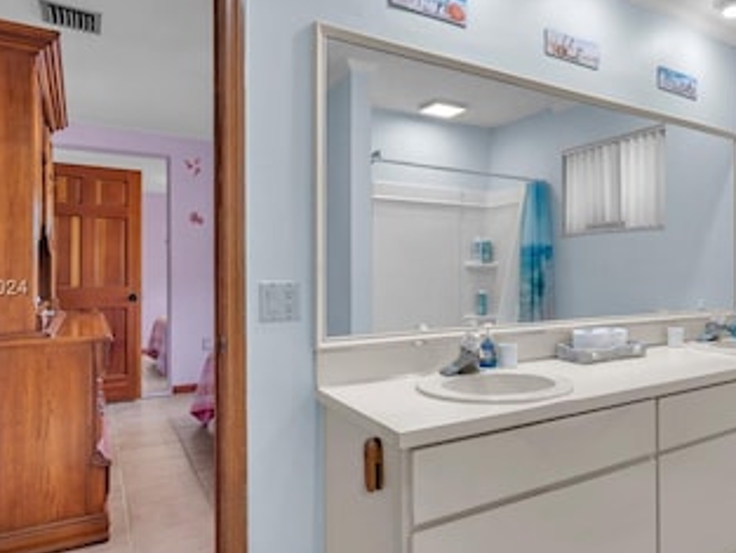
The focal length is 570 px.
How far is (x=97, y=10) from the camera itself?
3236mm

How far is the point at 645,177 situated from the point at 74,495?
2862 millimetres

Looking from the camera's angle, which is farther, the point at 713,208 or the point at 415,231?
the point at 713,208

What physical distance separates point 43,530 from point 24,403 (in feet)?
1.75

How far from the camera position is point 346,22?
1.86 meters

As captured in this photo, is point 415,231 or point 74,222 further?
point 74,222

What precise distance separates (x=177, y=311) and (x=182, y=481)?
9.87ft

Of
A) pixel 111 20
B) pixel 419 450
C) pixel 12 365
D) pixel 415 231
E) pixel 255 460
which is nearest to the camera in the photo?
pixel 419 450

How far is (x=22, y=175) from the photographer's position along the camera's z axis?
2.67m

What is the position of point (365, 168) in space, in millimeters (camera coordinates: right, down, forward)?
(21, -361, 1976)

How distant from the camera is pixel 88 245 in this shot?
5.74 metres

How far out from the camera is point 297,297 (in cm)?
179

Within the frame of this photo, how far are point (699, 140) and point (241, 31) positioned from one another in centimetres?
222

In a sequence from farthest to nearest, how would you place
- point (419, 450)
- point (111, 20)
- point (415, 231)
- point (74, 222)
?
1. point (74, 222)
2. point (111, 20)
3. point (415, 231)
4. point (419, 450)

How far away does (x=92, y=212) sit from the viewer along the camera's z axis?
18.7 feet

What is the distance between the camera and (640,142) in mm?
2483

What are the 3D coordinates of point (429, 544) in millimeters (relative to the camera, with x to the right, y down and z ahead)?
(155, 618, 1305)

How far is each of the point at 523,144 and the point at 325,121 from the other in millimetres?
856

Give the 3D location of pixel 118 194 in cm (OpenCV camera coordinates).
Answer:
(-214, -74, 580)

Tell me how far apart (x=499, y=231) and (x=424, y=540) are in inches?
50.8

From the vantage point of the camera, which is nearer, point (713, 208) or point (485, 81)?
point (485, 81)

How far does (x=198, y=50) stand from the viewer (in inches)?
145

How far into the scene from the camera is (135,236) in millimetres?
5896
